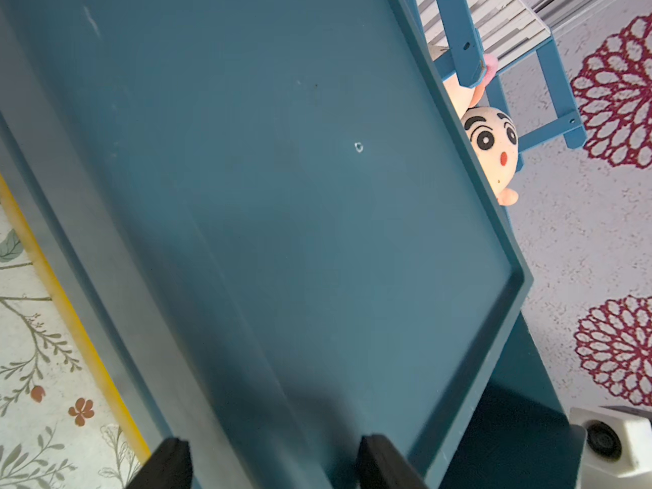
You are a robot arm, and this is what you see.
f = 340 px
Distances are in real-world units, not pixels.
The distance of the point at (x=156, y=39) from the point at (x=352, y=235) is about 8.0 centimeters.
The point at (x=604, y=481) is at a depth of 22.4 centimeters.
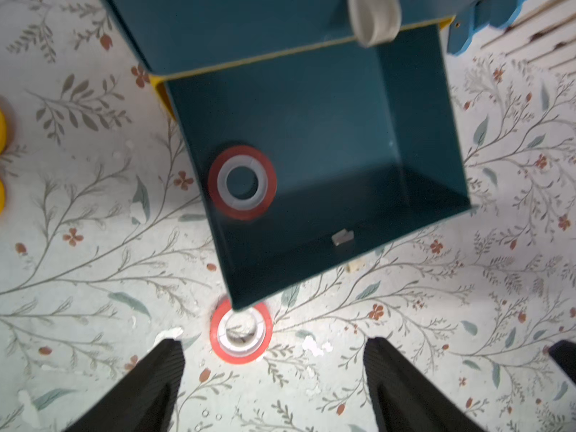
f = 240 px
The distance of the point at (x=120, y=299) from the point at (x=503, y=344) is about 38.9 centimeters.
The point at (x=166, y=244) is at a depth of 18.9 centimeters.
